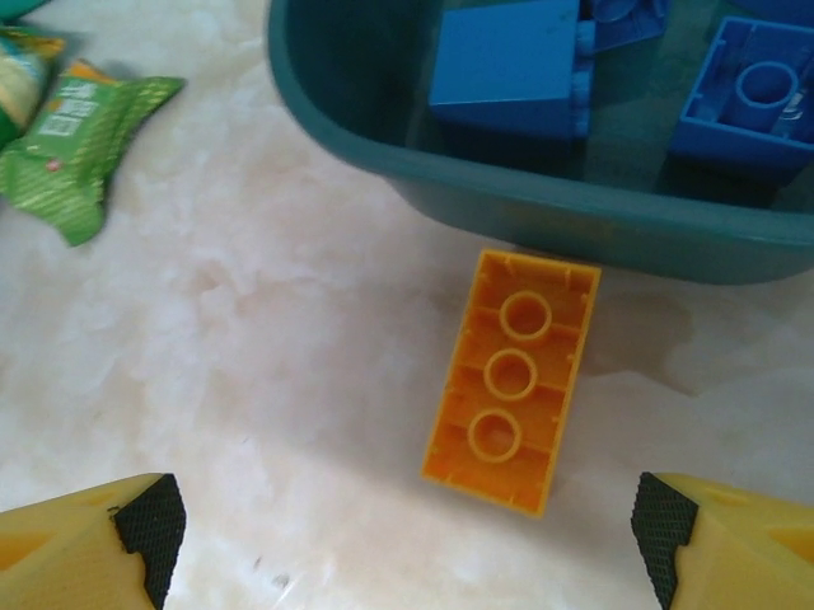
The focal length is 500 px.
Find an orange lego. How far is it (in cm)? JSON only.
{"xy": [492, 450], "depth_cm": 12.9}
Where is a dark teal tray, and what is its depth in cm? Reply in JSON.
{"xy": [351, 60], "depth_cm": 15.0}
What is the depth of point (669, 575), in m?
0.083
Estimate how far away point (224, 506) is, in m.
0.168
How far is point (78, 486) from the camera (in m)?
0.188
